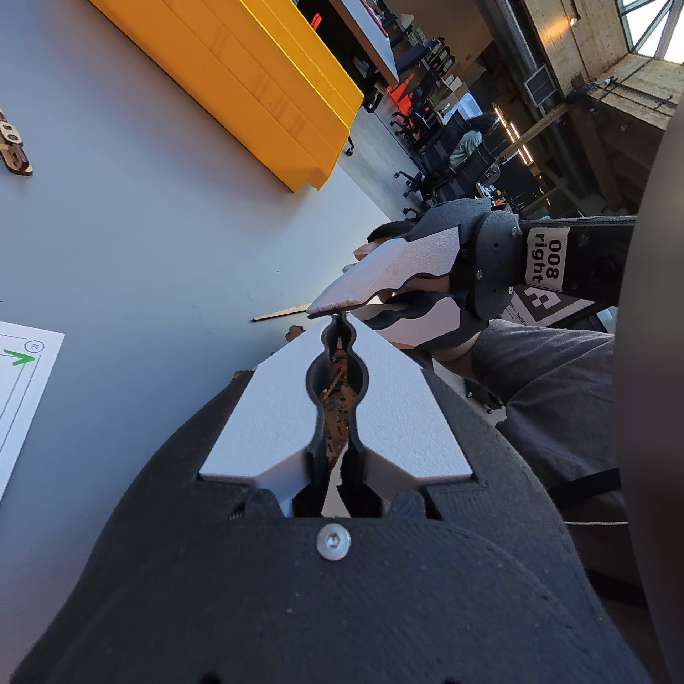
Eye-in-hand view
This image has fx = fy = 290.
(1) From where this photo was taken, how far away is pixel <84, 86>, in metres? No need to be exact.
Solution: 0.22 meters
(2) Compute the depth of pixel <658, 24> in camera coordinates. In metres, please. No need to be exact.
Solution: 4.66 meters
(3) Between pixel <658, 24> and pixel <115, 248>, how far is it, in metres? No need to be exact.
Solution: 8.61 meters
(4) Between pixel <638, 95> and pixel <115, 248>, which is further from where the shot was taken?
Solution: pixel <638, 95>
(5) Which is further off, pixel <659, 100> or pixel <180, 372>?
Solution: pixel <659, 100>
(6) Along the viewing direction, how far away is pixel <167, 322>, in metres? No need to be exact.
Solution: 0.19 meters
